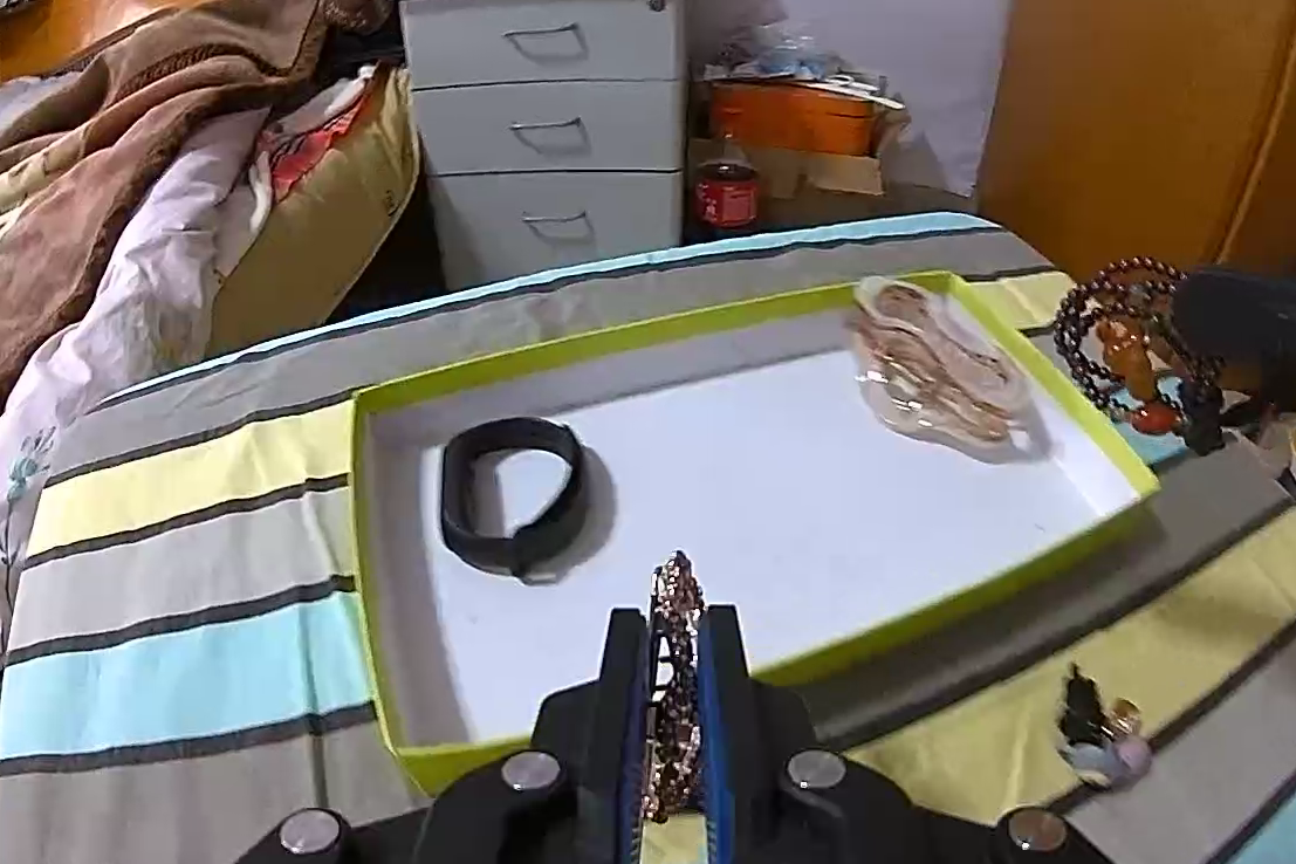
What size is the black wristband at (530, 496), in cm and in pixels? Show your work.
True size ≈ 5.1 cm
Edge pixels: (440, 496), (585, 496)
Apparent size = 585 - 440 = 145 px
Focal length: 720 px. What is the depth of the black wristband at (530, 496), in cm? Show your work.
Depth = focal length * true size / apparent size = 720 * 5.1 / 145 = 25.3 cm
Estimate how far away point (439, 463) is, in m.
0.276
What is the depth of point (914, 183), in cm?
143.1
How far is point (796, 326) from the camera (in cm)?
31.6
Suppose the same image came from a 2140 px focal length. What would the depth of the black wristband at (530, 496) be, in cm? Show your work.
Depth = focal length * true size / apparent size = 2140 * 5.1 / 145 = 75.3 cm
